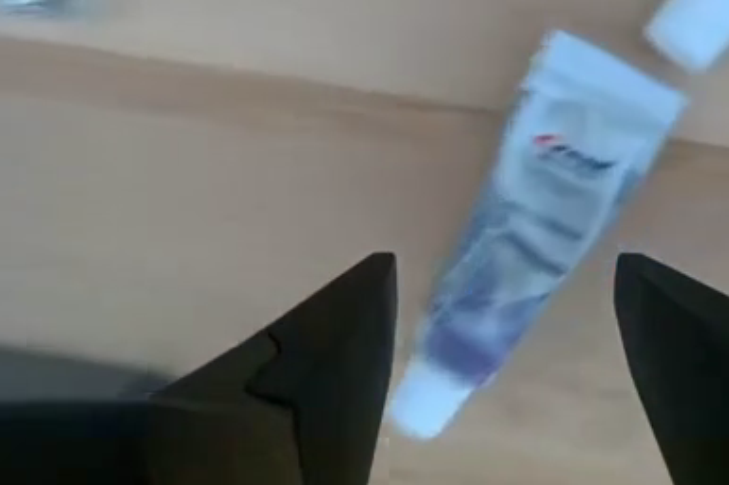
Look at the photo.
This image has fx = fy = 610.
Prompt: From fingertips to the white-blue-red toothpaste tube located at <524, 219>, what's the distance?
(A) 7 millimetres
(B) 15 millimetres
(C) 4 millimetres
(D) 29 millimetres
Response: (D) 29 millimetres

